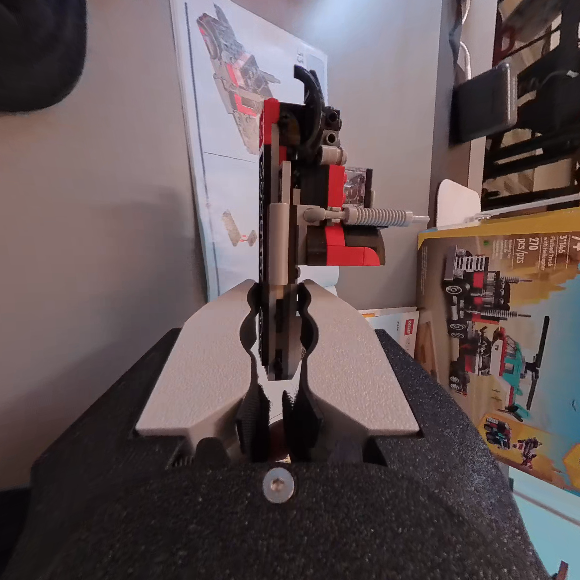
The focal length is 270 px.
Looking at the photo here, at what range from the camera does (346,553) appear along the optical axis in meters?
0.041

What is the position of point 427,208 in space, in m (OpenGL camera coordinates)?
(0.181, 0.107, -0.366)

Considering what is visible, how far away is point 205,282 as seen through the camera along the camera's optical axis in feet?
0.582

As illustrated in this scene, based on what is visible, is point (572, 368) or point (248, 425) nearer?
point (248, 425)

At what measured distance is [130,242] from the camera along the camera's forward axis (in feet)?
0.487

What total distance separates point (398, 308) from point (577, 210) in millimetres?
180

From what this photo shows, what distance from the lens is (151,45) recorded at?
152 mm

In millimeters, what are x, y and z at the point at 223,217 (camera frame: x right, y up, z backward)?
(-46, 49, -182)

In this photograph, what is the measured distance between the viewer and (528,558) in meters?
0.044

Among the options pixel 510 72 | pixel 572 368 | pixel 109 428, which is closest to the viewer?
pixel 109 428

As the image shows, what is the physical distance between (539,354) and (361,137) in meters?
0.274

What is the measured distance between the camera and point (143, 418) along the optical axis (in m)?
0.063

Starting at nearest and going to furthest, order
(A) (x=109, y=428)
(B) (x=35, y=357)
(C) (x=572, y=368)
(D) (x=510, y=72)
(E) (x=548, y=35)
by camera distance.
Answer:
(A) (x=109, y=428)
(B) (x=35, y=357)
(C) (x=572, y=368)
(D) (x=510, y=72)
(E) (x=548, y=35)

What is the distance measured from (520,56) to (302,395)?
336.2 centimetres

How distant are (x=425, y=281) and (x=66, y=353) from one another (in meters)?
0.362

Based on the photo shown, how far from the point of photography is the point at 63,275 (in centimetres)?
13.1

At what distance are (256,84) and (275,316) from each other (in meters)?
0.175

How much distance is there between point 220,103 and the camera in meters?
0.178

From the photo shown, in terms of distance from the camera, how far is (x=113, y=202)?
14.3 cm

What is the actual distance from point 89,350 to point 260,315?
0.095 m

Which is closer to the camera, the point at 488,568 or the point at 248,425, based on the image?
the point at 488,568

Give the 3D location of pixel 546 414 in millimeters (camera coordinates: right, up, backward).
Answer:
(249, -122, -263)

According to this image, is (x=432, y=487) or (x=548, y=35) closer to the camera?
(x=432, y=487)
